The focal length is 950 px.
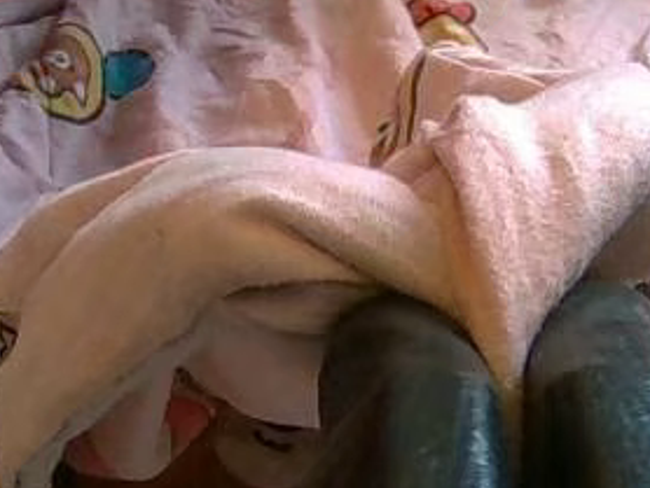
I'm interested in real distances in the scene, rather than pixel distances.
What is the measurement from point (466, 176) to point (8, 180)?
0.45 m

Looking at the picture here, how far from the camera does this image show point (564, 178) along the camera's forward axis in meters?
0.09

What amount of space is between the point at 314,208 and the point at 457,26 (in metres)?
0.62

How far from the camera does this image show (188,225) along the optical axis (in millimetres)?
92

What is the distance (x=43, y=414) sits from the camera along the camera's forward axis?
0.12 metres

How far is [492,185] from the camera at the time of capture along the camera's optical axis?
3.26 inches

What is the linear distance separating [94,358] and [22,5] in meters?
0.58

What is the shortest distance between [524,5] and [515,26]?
1.42 inches

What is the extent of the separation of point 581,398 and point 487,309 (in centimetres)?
1.2

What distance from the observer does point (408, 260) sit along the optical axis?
81 mm

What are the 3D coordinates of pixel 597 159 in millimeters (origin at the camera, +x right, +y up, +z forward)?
(26, 8, 89)

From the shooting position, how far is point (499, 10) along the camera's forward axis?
0.71 m

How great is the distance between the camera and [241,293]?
90 mm

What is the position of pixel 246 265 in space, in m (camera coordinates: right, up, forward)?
(-0.007, -0.002, 0.088)

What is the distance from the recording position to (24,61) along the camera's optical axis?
1.889 ft

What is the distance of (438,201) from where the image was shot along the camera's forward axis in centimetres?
8.5

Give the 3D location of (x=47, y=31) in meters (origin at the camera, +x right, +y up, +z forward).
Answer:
(-0.167, 0.129, 0.605)
